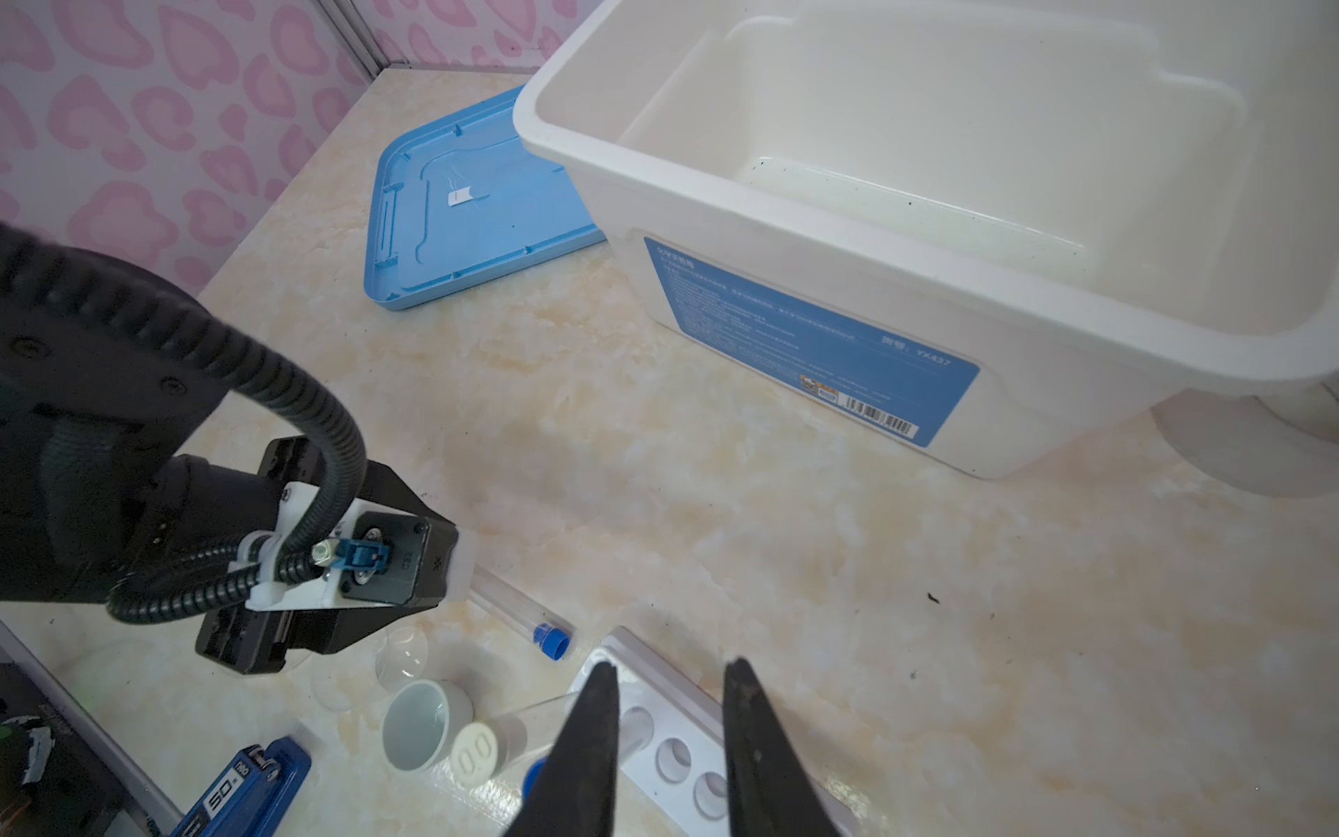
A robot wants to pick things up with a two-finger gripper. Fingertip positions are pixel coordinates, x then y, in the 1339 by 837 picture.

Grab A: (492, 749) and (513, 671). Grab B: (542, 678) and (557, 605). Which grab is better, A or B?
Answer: B

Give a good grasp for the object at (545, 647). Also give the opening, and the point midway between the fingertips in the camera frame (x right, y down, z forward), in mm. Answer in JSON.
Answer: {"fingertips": [[538, 670], [568, 610]], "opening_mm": 37, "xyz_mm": [-72, 133, 302]}

